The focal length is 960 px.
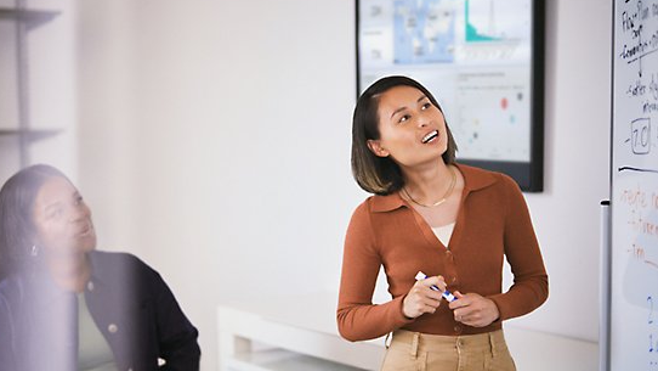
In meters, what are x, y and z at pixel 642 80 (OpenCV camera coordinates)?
(0.45, -0.15, 1.37)

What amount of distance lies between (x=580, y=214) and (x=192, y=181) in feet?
3.00

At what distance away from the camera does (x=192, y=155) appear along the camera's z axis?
2.31 metres

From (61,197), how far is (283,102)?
0.91 metres

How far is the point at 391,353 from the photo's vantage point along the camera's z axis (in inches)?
61.7

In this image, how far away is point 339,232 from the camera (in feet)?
8.14

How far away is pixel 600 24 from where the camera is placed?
74.8 inches

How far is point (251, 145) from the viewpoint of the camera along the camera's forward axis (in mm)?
2520

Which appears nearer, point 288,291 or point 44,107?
point 44,107

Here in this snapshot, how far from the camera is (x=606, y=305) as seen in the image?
60.5 inches

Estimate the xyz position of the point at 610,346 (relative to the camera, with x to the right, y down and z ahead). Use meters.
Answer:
(0.45, 0.26, 1.54)

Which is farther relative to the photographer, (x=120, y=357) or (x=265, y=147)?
(x=265, y=147)

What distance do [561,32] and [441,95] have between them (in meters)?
0.33

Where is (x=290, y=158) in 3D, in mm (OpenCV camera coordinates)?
(-101, -70, 2529)

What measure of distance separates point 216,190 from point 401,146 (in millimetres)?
986

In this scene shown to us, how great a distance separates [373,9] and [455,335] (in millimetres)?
1049

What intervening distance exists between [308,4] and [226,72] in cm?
28

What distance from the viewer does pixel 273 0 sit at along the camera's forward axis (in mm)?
2505

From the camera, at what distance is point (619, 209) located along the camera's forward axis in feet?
4.86

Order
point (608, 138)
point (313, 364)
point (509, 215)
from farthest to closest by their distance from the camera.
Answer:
1. point (313, 364)
2. point (608, 138)
3. point (509, 215)

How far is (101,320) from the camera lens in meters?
1.78

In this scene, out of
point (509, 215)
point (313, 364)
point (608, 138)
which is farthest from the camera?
point (313, 364)

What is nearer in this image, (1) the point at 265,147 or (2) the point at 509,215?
(2) the point at 509,215
